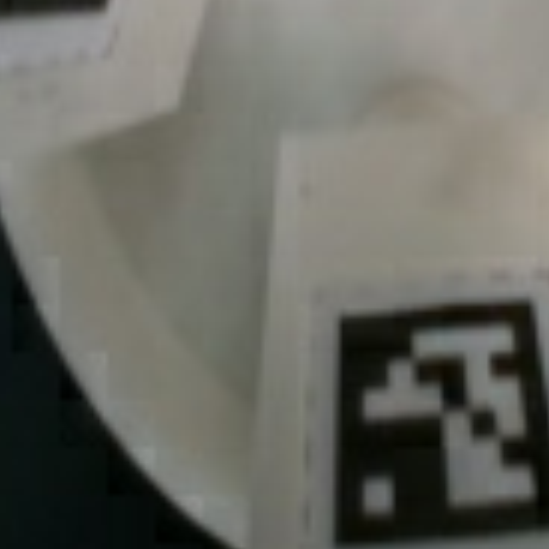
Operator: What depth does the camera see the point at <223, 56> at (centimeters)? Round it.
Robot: 15 centimeters, roughly.
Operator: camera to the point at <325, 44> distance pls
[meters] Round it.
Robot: Close to 0.14 meters.
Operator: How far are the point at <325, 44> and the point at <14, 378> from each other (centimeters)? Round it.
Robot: Best guess: 6 centimeters.
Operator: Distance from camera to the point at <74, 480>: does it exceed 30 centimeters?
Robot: no
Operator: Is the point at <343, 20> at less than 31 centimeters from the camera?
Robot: yes
